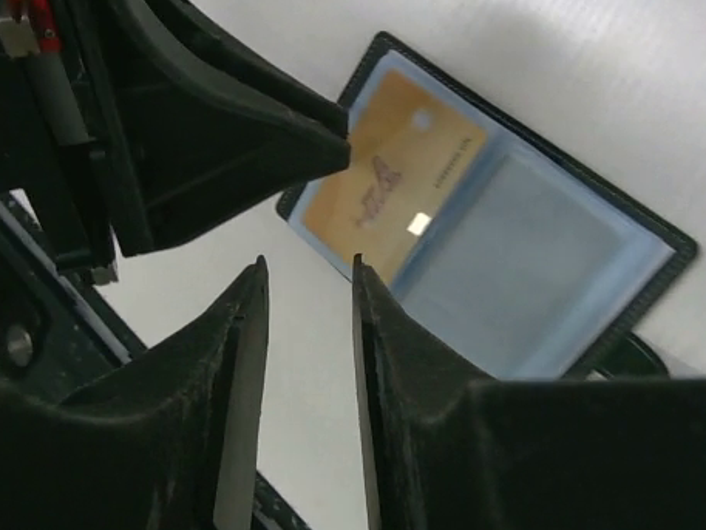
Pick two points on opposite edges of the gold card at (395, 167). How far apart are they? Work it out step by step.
Physical size ≈ 8.3 cm
Endpoints: (338, 254), (440, 101)
Size in the image = √((440 - 338)² + (254 - 101)²) = 184 px
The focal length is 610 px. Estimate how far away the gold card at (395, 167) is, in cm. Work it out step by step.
Distance from the camera = focal length × physical size / size in the image = 610 × 8.3 / 184 = 27.5 cm
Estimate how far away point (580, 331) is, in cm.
23.2
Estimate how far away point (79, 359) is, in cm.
41.3
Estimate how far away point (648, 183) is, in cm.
22.3
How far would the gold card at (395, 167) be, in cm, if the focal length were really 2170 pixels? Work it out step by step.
Distance from the camera = focal length × physical size / size in the image = 2170 × 8.3 / 184 = 97.9 cm
